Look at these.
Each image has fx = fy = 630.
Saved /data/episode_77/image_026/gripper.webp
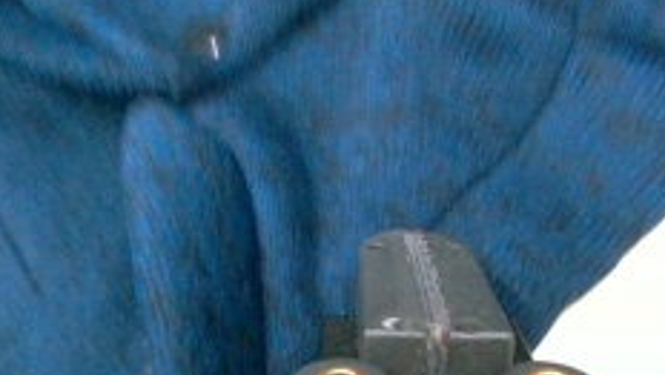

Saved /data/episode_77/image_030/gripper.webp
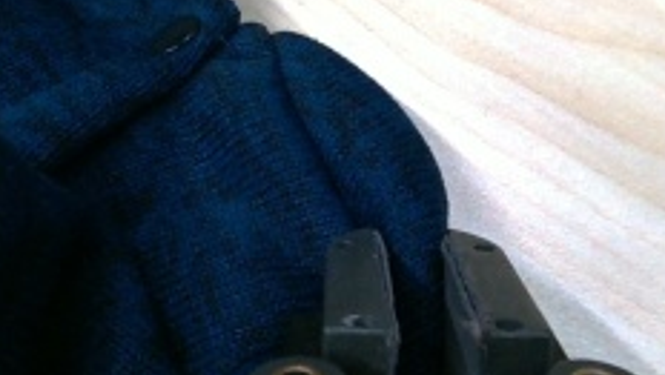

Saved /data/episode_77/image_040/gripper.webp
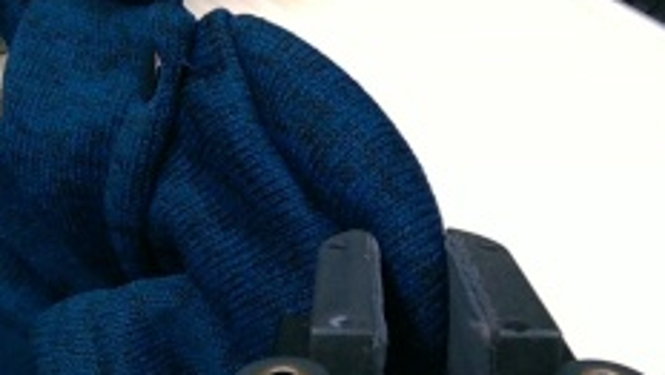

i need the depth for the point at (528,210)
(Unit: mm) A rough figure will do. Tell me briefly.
The depth of the point at (528,210) is 292 mm.

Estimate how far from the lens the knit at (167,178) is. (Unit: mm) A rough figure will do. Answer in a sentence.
The camera is separated from the knit at (167,178) by 121 mm.

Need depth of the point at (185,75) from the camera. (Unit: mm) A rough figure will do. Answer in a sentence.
The distance from the camera to the point at (185,75) is 126 mm.

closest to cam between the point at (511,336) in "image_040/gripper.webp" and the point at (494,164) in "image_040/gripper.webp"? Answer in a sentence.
Comparing the point at (511,336) in "image_040/gripper.webp" and the point at (494,164) in "image_040/gripper.webp", the smaller distance from the camera belongs to the point at (511,336) in "image_040/gripper.webp".

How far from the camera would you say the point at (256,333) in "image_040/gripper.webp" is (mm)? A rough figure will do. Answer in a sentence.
The camera is separated from the point at (256,333) in "image_040/gripper.webp" by 103 mm.

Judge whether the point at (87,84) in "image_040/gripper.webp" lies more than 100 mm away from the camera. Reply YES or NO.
YES.

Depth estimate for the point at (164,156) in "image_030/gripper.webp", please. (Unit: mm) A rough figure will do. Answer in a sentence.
The camera sees the point at (164,156) in "image_030/gripper.webp" at a depth of 110 mm.

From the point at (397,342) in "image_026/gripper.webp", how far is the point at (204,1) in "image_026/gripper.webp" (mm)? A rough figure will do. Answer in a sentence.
A string stretched from the point at (397,342) in "image_026/gripper.webp" to the point at (204,1) in "image_026/gripper.webp" would measure 108 mm.

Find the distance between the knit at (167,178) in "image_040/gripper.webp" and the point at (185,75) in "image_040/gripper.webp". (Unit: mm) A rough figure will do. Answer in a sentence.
The knit at (167,178) in "image_040/gripper.webp" and the point at (185,75) in "image_040/gripper.webp" sit about 21 mm from each other.

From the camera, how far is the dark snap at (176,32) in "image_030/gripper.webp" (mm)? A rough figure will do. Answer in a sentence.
From the lens, the dark snap at (176,32) in "image_030/gripper.webp" is about 123 mm away.

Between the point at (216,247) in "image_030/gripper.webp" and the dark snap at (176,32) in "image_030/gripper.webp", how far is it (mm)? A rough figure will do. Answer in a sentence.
Going straight from the dark snap at (176,32) in "image_030/gripper.webp" to the point at (216,247) in "image_030/gripper.webp" covers 49 mm.

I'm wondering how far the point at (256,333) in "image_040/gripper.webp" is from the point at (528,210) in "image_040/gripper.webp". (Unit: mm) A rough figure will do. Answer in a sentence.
The vector from the point at (528,210) in "image_040/gripper.webp" to the point at (256,333) in "image_040/gripper.webp" has a length of 217 mm.

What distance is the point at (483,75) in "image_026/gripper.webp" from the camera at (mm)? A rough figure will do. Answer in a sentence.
The distance between the lens and the point at (483,75) in "image_026/gripper.webp" is 139 mm.

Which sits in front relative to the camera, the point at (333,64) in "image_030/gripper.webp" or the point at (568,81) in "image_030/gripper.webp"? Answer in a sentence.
Comparing the point at (333,64) in "image_030/gripper.webp" with the point at (568,81) in "image_030/gripper.webp", the nearer to the camera is the point at (333,64) in "image_030/gripper.webp".

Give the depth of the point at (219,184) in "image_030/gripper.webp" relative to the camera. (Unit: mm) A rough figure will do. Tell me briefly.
The point at (219,184) in "image_030/gripper.webp" sits 104 mm from the camera.

